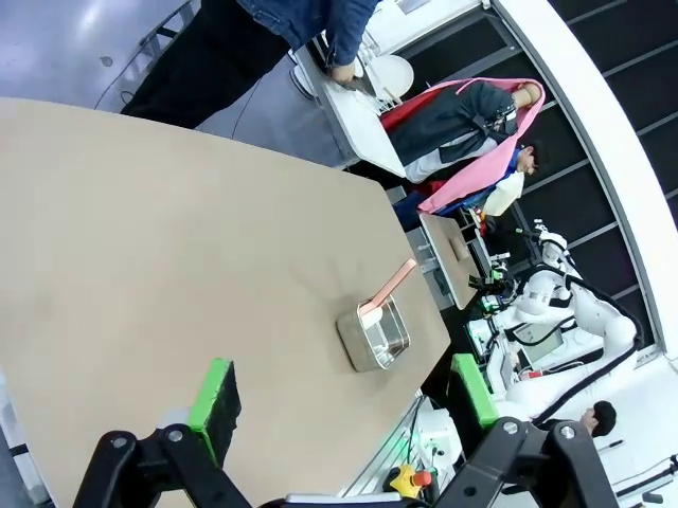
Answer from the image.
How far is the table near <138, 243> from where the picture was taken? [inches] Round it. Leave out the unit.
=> 16
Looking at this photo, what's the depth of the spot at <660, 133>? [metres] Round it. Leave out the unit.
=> 3.22
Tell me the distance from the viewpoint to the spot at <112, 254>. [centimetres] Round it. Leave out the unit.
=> 36
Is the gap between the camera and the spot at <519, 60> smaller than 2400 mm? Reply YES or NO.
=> NO.
